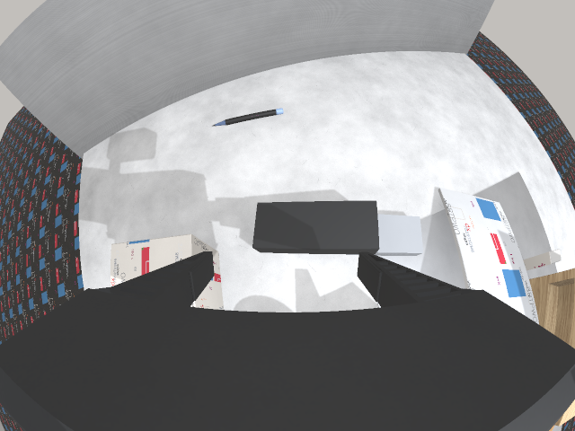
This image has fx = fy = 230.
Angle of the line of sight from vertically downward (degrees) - 20 degrees
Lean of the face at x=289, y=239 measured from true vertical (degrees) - 79 degrees
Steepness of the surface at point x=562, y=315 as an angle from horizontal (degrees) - 90 degrees
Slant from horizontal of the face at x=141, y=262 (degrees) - 0 degrees
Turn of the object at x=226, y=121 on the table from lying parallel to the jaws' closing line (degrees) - 12 degrees
